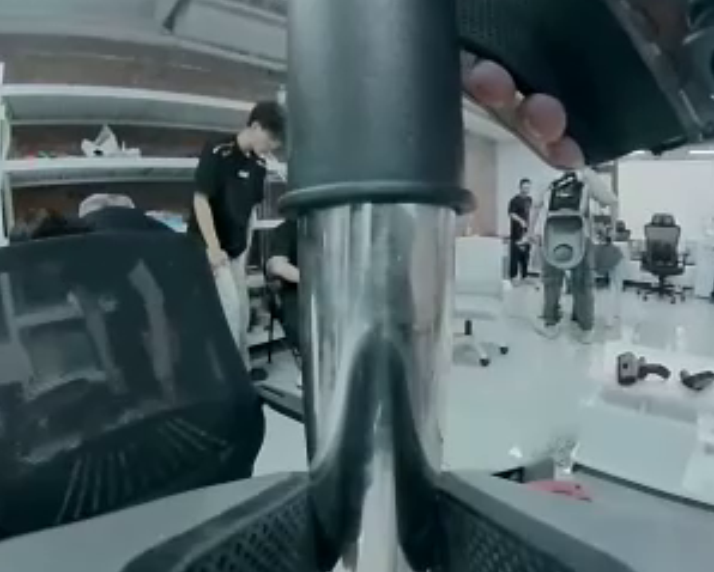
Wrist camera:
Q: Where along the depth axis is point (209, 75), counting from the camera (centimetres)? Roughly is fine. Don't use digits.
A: two hundred eighty-six centimetres
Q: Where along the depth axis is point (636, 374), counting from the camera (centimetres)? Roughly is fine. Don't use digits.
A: one hundred eight centimetres
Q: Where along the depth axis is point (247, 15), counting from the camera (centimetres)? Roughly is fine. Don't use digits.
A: two hundred thirty-seven centimetres
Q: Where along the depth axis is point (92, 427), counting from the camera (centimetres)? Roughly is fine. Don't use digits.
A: fifty centimetres
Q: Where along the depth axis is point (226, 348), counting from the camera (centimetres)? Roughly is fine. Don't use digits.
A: sixty-nine centimetres
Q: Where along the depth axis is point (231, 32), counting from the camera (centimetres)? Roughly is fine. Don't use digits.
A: two hundred sixty centimetres
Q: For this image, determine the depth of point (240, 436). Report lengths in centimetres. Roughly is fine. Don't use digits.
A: sixty-seven centimetres
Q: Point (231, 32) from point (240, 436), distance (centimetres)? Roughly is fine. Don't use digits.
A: three hundred eighteen centimetres
